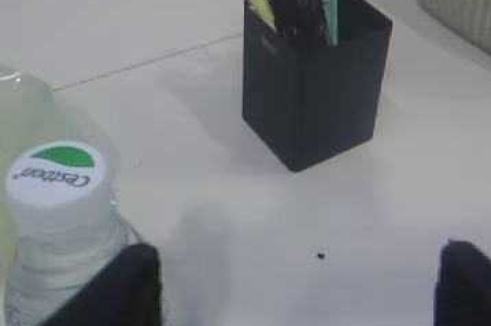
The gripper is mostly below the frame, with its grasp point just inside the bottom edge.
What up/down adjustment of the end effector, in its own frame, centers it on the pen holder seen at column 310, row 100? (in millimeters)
71 millimetres down
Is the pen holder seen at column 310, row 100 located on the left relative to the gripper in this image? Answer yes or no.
no
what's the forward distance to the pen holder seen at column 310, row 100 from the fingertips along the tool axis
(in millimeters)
approx. 306 millimetres
